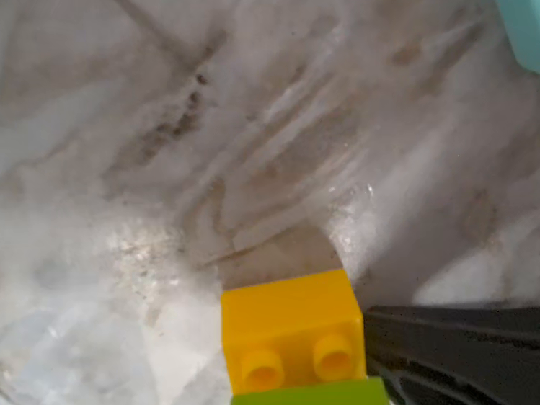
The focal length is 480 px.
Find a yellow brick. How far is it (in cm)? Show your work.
Pixel: (292, 325)
Opposite edges: (222, 340), (361, 322)
Size in the image = sqrt((361 - 222)**2 + (340 - 322)**2) = 140 px
Actual size ~ 3.1 cm
Depth = focal length * actual size / size in the image = 480 * 3.1 / 140 = 10.6 cm
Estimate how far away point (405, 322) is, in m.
0.12
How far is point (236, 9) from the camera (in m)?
0.10
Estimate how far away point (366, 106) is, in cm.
10.8
